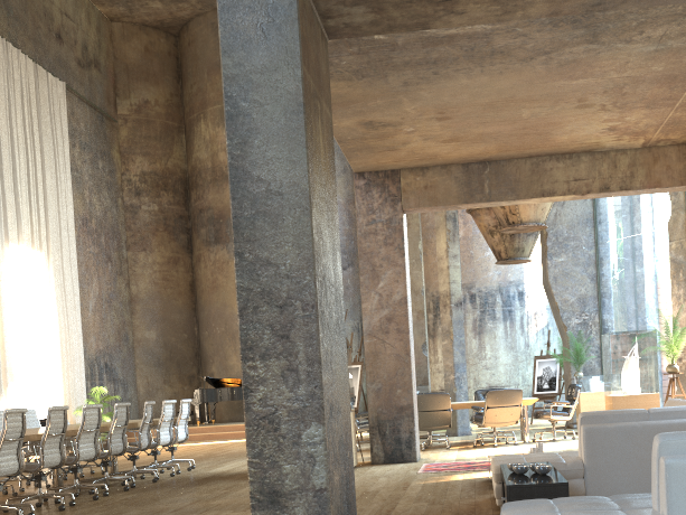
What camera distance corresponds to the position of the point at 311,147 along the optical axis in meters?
5.62

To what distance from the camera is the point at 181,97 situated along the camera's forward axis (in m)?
29.9

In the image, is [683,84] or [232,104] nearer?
[232,104]

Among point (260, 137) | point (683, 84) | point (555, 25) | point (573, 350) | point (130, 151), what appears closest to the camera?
point (260, 137)

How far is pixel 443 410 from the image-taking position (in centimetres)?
1490

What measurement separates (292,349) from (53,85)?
20.0m

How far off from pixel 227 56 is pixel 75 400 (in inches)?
734

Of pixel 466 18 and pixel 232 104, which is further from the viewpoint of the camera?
pixel 466 18

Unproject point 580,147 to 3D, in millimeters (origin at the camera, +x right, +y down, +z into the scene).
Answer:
(2960, -1347, 12635)

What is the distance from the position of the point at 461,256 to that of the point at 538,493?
20.9 m

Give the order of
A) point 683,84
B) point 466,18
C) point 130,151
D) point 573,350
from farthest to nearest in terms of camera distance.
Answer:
point 130,151, point 573,350, point 683,84, point 466,18

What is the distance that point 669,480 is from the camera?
13.4 feet

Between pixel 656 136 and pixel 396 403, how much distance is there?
460cm

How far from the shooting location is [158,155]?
28.8 meters

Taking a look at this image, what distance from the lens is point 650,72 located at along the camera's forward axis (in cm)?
978

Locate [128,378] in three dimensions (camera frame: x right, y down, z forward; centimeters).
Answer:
(-587, 330, 2682)

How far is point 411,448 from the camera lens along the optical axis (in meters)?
12.8

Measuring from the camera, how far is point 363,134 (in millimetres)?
11435

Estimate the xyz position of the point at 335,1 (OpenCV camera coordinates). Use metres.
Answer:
(-0.04, -1.46, 6.08)

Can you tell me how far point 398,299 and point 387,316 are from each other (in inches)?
10.4

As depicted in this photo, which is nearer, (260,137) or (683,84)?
(260,137)

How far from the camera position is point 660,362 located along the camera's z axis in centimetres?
2764

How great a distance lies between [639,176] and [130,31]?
19.5 metres
